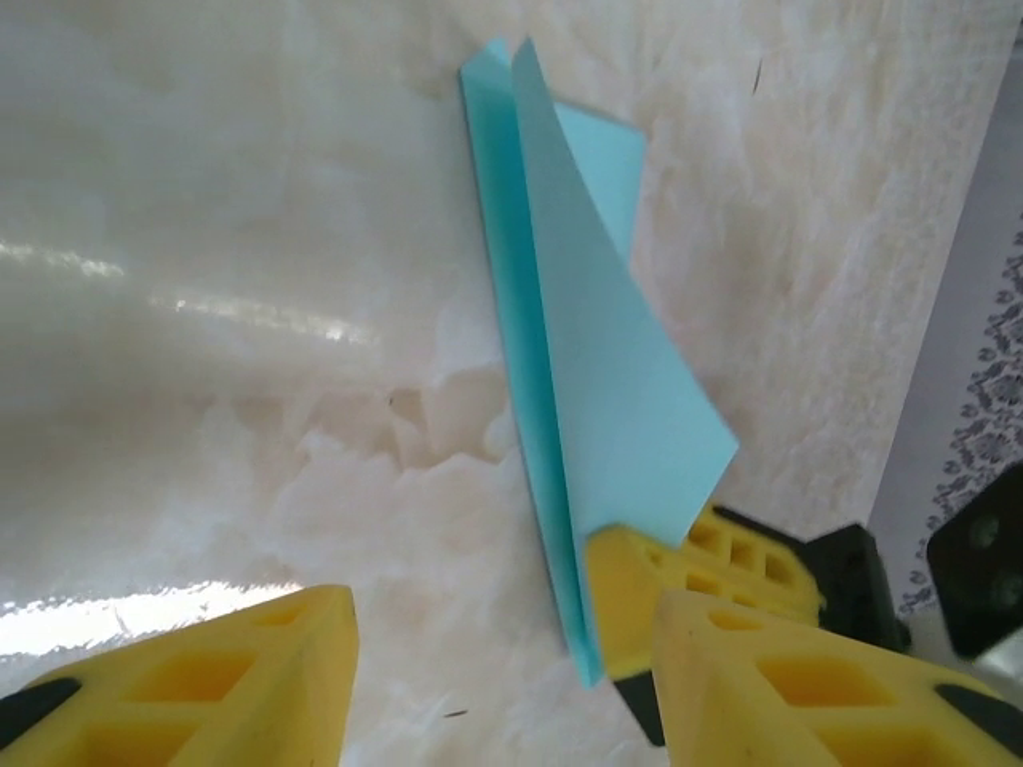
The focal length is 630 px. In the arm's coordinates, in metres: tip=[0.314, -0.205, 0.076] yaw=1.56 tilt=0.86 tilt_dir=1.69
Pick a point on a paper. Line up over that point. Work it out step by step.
Paper: at (627, 446)
Where the gripper would land: (287, 485)
Error right in the picture ≈ 0.065 m
Error up in the picture ≈ 0.000 m
Picture right, in the arm's axes = (cos(yaw), sin(yaw)) = (cos(1.56), sin(1.56)) = (0.011, 1.000)
Picture up, in the arm's axes = (-sin(yaw), cos(yaw)) = (-1.000, 0.011)
Move = error right × picture right + error up × picture up = 0.065 × (0.011, 1.000) + 0.000 × (-1.000, 0.011) = (0.001, 0.065) m
Target = tip + move = (0.314, -0.205) + (0.001, 0.065) = (0.315, -0.140) m
Distance to move = √(0.001² + 0.065²) = 0.065 m
Lined up before moving (within 0.02 m)? 0.065 ≥ 0.02, so no
